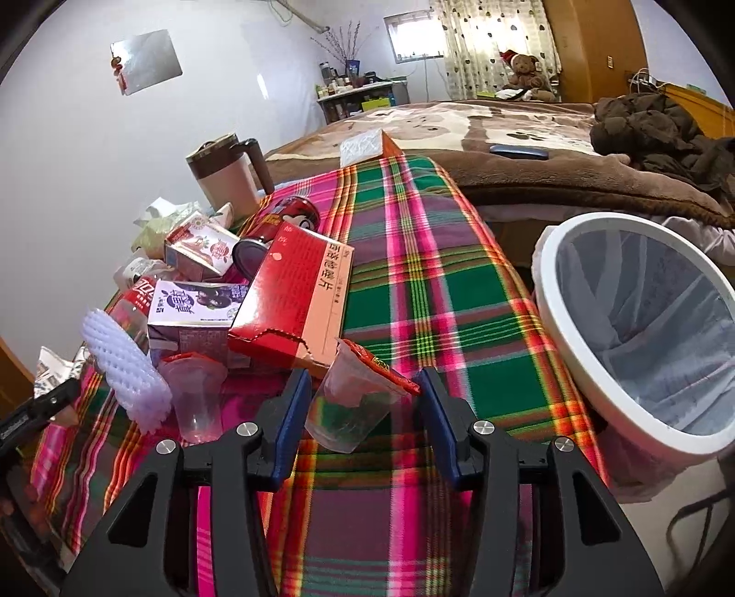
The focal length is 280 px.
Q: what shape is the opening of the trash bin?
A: round
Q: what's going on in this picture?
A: a gripper is holding an empty clear plastic cup over a table with a plaid cloth, cluttered with boxes, cans and other trash, with a lined bin and a bed nearby.
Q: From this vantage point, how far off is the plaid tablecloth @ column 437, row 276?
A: around 190 millimetres
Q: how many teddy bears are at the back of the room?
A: there is one teddy bear.
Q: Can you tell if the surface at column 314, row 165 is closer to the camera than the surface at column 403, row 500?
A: no
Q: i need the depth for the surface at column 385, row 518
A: around 92 millimetres
